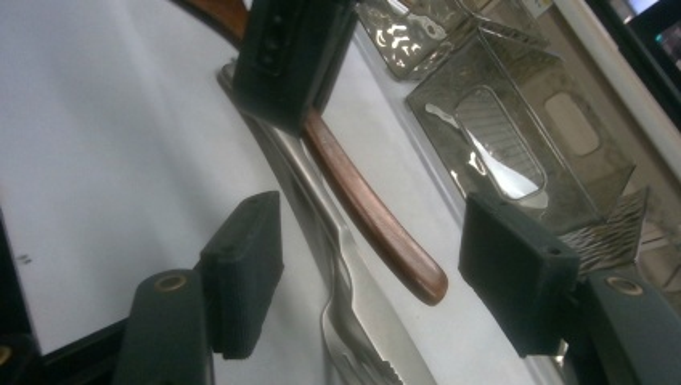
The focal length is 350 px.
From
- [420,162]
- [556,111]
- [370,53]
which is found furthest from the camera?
[556,111]

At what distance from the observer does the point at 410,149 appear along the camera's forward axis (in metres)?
0.263

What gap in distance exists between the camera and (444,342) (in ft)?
0.632

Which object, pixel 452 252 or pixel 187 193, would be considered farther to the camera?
pixel 452 252

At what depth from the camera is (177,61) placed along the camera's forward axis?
6.72 inches

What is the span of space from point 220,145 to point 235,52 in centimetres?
6.7

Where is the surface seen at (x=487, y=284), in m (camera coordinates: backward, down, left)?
(-0.088, 0.023, -0.037)

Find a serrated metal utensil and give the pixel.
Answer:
(354, 329)

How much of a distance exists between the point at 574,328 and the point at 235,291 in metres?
0.065

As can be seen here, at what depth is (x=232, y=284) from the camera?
0.067 m

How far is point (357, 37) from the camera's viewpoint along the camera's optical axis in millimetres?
293

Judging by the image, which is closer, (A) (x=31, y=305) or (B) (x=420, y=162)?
(A) (x=31, y=305)

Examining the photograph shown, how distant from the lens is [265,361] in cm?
13.2

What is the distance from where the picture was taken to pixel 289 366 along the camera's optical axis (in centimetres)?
13.6

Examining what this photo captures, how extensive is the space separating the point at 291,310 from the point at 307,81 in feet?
0.317

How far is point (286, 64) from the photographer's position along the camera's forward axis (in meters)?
0.095

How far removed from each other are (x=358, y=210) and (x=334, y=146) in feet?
0.073

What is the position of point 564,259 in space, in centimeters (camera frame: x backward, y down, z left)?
(-6.7, 1.3, -4.4)
